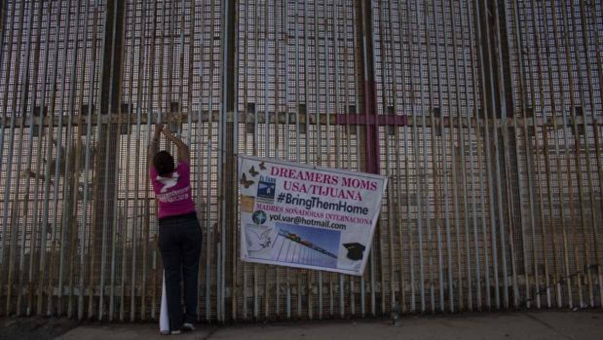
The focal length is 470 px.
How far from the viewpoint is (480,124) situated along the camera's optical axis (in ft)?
15.5

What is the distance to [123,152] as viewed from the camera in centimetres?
445

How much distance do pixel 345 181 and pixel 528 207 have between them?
1.88 m

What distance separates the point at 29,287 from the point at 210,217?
1724mm

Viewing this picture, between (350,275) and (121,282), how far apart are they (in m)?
2.11

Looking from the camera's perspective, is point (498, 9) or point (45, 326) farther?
point (498, 9)

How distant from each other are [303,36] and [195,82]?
46.5 inches

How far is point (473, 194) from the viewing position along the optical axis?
459 cm

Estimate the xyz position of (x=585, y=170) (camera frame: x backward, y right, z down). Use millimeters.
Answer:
(-4758, 2886, 2)

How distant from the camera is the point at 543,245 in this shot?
4.57 m

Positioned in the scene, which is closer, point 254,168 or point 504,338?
point 504,338

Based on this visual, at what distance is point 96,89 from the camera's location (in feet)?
15.0

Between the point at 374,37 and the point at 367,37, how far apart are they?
0.23 feet

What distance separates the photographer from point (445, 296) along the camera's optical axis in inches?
177

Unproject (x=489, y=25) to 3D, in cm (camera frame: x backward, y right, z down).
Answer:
(-502, 202, -155)

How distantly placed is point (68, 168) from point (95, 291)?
1.17m

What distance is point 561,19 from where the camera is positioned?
5012mm

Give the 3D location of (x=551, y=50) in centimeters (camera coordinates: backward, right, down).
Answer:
(-494, 264, -126)

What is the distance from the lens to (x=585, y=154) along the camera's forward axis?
4.76 metres

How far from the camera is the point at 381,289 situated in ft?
14.4
